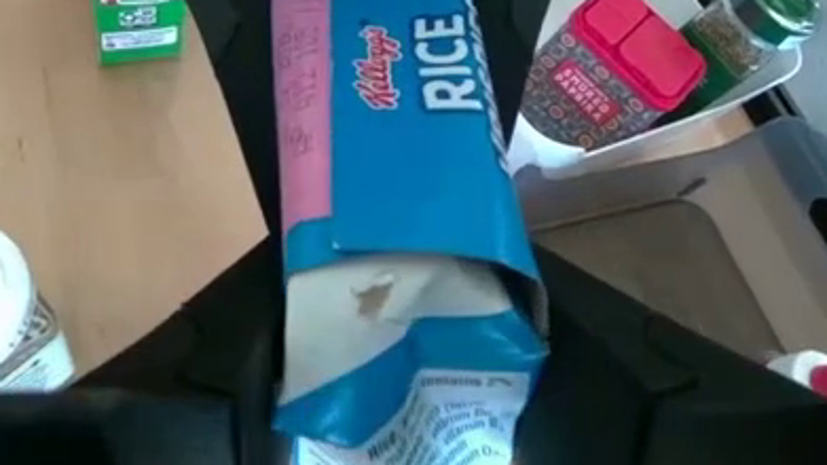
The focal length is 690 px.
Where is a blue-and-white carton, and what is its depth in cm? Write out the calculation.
Position in the image: (415, 349)
Edge pixels: (285, 225), (524, 223)
Size in the image = √((524 − 285)² + (225 − 223)²) = 239 px
Physical size ≈ 2.8 cm
Distance from the camera = focal length × physical size ÷ size in the image = 690 × 2.8 ÷ 239 = 8.1 cm
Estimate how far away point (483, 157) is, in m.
0.081
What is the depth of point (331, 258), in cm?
7.8
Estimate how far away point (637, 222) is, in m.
0.383
